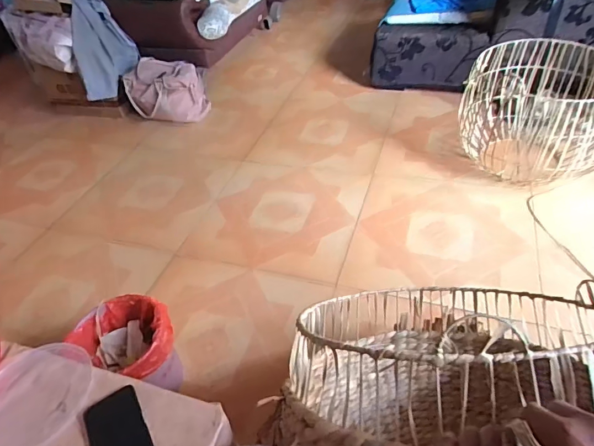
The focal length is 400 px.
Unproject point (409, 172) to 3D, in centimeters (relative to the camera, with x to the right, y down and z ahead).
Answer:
(43.7, -19.5, 154.9)

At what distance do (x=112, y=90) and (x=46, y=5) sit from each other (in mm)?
457

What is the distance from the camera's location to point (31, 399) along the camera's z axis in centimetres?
65.0

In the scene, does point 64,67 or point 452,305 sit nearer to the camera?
point 452,305

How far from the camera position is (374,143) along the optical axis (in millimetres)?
1799

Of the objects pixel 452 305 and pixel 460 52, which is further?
pixel 460 52

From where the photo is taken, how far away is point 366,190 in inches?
61.27

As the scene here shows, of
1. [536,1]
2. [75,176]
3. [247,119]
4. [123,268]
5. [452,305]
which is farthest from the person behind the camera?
[247,119]

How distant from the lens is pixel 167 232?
160.8cm

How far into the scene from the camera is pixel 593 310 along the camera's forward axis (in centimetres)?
62.8

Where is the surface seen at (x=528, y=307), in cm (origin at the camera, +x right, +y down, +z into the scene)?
(45.6, 16.5, 78.1)

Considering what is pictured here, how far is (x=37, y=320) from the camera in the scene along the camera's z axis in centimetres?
127.4

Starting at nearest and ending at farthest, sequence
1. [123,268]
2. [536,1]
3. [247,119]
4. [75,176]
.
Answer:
[123,268], [536,1], [75,176], [247,119]

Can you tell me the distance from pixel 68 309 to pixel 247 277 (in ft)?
1.857

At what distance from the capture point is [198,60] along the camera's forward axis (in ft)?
7.101

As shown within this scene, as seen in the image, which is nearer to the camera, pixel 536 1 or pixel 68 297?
pixel 68 297

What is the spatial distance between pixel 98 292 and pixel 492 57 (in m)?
1.686

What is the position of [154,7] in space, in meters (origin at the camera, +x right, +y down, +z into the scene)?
(-0.696, -1.052, 1.981)

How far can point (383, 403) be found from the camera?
2.996 feet

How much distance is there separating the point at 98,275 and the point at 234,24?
5.625 ft

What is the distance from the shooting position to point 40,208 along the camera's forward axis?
1.702 meters

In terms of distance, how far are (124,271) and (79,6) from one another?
134.7 cm

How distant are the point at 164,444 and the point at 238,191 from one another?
3.724ft
